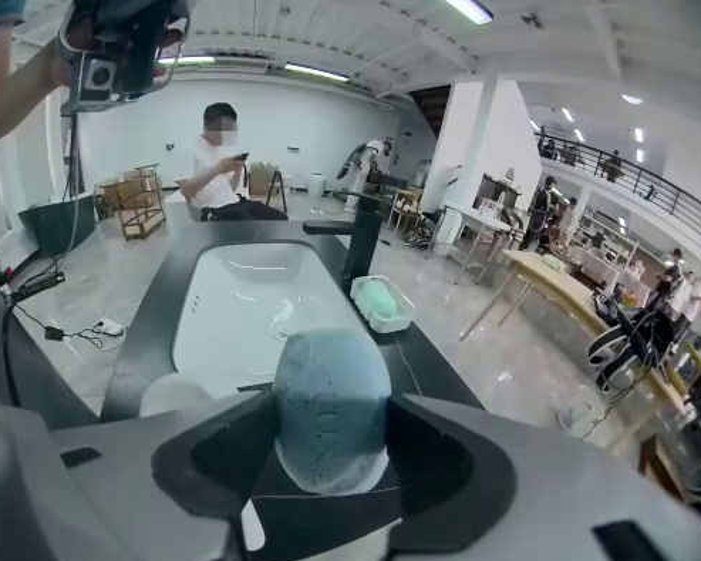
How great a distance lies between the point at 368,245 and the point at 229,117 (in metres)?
1.44

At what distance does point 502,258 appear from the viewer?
3.57 meters

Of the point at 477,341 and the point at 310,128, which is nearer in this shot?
the point at 477,341

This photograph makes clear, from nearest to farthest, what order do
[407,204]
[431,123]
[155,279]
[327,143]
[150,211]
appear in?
[155,279] < [150,211] < [407,204] < [431,123] < [327,143]

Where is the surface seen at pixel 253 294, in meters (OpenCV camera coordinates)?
(-0.260, 0.035, 0.535)

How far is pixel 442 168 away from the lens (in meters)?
3.28

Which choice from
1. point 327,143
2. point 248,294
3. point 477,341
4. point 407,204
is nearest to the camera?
point 248,294

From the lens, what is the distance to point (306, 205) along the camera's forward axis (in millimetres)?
4049

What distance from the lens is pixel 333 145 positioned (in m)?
4.75

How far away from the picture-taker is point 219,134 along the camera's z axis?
3.633ft

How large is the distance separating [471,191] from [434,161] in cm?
101.0

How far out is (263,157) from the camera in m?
4.28

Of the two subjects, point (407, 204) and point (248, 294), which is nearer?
point (248, 294)

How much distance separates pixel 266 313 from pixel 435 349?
0.40 metres

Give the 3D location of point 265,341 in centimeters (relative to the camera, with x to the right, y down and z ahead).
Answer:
(-19.9, 14.1, 46.0)

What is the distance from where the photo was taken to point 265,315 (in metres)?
0.51

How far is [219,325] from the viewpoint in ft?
1.32

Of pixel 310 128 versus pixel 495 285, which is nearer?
pixel 495 285

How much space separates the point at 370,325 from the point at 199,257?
428 millimetres

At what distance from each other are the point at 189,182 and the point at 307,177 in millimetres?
4110

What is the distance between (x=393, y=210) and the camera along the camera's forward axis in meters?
3.54

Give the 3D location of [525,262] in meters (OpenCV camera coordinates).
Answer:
(1.076, -0.116, 1.116)

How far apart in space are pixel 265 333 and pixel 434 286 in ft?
6.86
